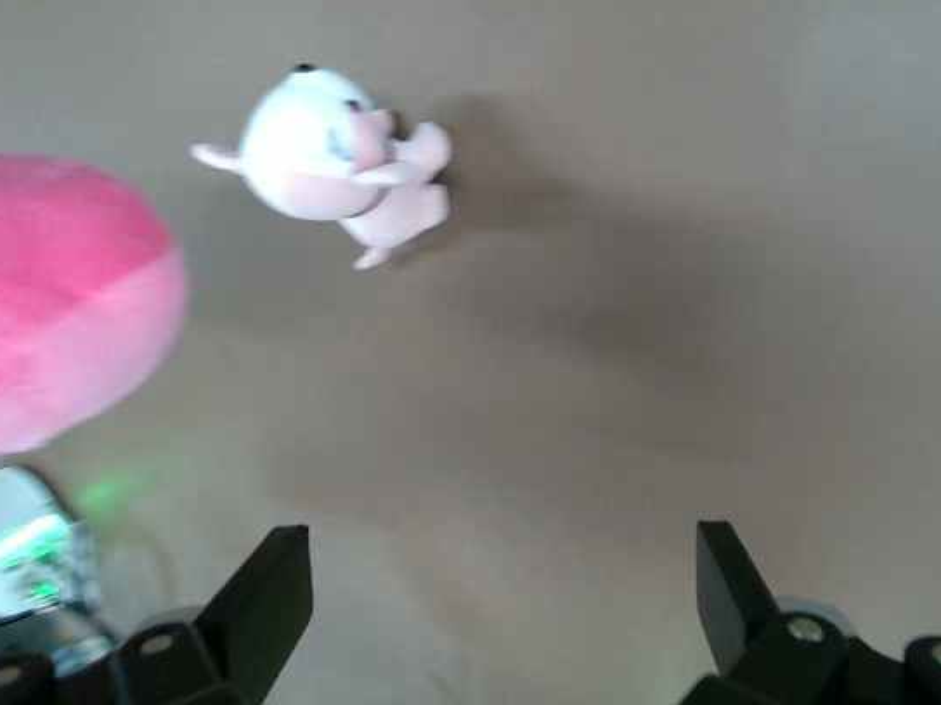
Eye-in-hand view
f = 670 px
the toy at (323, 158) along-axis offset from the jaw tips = 32cm.
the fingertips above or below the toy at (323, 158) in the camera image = Below.
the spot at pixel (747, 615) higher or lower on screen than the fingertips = Lower.
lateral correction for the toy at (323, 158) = Left.
